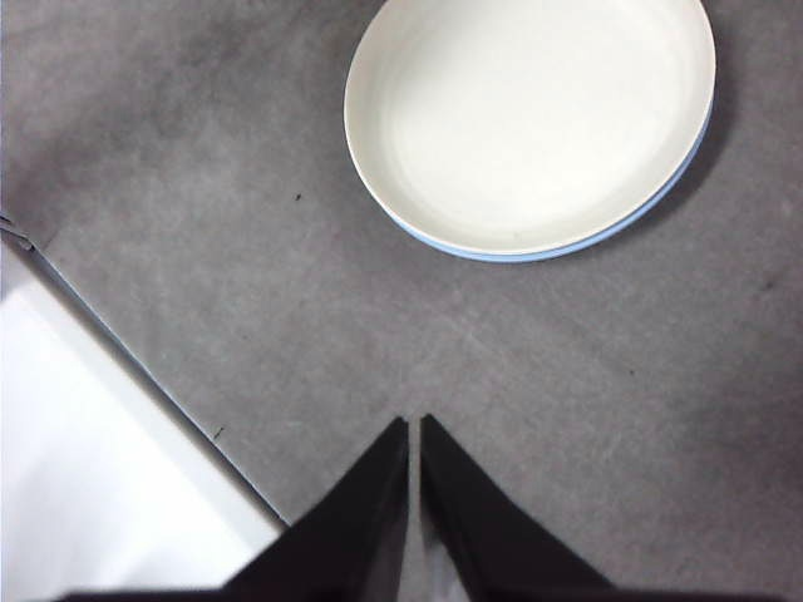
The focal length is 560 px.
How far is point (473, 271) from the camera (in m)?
0.328
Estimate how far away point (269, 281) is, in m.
0.366
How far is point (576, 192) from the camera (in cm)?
31.2
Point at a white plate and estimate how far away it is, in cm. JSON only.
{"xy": [517, 128], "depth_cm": 33.6}
